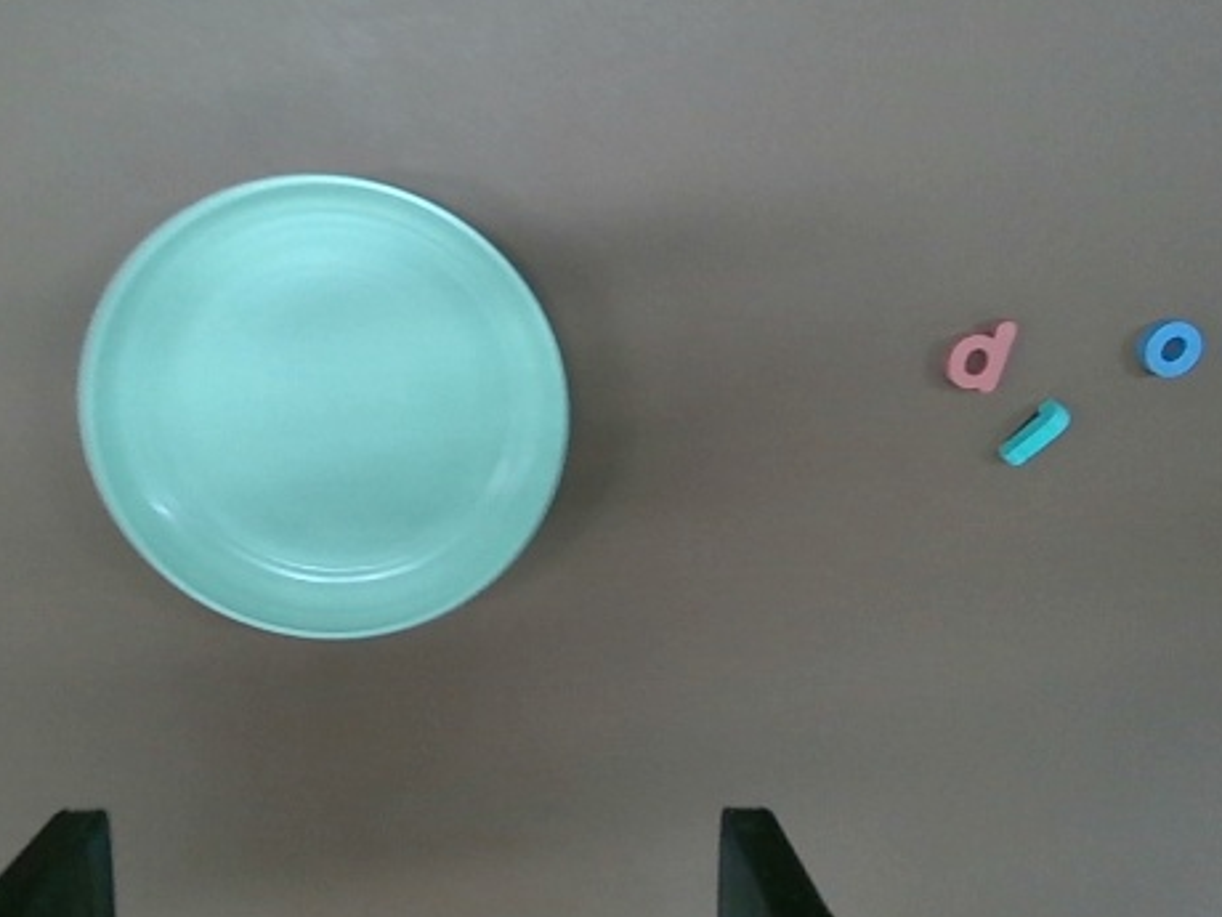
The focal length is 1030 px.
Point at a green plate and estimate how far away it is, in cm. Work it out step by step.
Pixel: (325, 402)
Opposite edges: (81, 406), (567, 406)
Apparent size = 567 - 81 = 486 px
Real size ≈ 19.8 cm
Distance = focal length · real size / apparent size = 1030 · 19.8 / 486 = 42.0 cm
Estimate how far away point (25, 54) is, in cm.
39.9
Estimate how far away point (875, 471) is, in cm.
46.5
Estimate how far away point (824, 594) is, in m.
0.483
